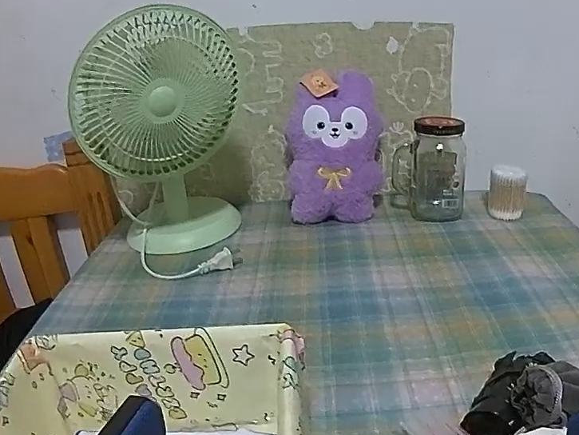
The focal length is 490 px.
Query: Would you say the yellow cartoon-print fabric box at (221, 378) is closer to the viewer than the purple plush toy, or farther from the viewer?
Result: closer
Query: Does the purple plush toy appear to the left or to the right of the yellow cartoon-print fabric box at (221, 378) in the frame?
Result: right
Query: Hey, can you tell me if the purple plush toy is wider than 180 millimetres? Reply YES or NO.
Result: NO
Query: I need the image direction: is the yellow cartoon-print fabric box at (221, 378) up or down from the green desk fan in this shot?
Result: down
